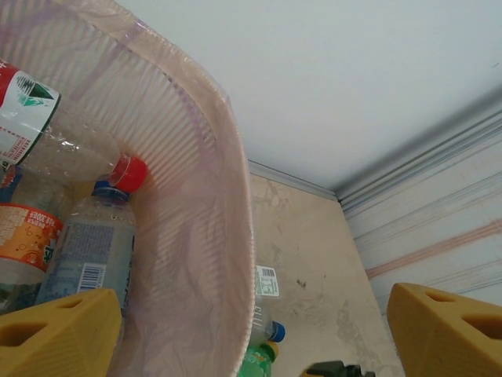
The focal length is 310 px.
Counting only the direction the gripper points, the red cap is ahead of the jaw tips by 0.17 m.
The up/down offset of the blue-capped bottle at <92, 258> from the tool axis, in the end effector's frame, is 0.07 m down.
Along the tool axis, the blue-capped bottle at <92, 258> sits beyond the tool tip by 0.10 m.
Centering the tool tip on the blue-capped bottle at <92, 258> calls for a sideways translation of 0.11 m left.
